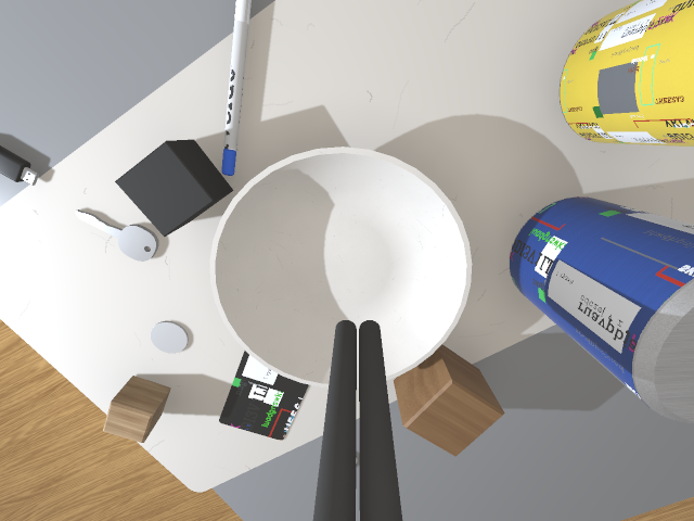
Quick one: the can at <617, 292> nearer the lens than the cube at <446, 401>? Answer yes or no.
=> yes
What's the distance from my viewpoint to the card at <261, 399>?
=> around 0.263 m
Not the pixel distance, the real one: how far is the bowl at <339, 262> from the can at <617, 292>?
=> around 0.141 m
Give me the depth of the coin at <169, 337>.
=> around 0.240 m
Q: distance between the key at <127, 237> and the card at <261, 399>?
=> around 0.150 m
